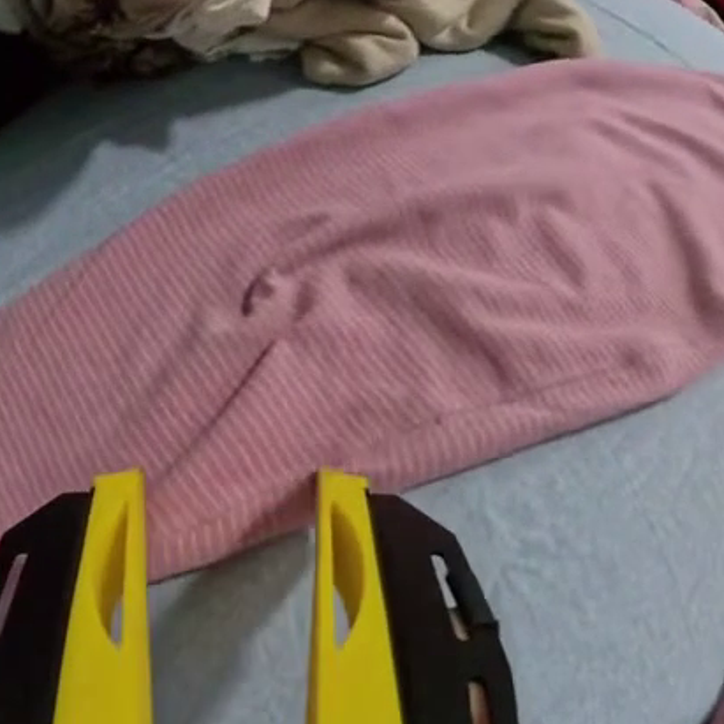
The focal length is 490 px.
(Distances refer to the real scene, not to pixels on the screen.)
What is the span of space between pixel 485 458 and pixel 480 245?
0.12 metres

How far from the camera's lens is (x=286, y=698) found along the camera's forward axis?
0.16 meters

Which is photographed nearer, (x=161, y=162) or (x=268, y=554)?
(x=268, y=554)

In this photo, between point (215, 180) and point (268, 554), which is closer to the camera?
point (268, 554)

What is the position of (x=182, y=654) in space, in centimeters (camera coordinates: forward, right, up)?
(16.0, -6.8, -11.4)

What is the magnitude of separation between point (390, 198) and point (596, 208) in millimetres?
132

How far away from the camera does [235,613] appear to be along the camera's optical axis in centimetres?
17.1

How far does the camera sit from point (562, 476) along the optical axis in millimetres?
216

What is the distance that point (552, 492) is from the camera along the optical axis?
212 millimetres

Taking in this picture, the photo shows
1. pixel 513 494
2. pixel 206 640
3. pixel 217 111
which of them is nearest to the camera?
pixel 206 640

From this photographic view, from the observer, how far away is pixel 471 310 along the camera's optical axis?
0.794 feet

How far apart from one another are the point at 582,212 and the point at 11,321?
0.33 meters

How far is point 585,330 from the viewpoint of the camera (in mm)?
249

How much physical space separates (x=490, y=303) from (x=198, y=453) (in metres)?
0.15

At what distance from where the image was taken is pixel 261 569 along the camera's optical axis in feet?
0.59

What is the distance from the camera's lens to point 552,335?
9.56 inches

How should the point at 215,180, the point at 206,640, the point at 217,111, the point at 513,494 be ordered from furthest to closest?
the point at 217,111, the point at 215,180, the point at 513,494, the point at 206,640

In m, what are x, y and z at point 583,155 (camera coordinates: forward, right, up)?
(0.319, 0.153, 0.143)

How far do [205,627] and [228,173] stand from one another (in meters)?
0.24

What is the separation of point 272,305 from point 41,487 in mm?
138

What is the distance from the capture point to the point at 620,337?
249mm

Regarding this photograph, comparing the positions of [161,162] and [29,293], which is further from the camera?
[161,162]

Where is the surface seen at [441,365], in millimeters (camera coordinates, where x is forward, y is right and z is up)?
(228, 36, -1)
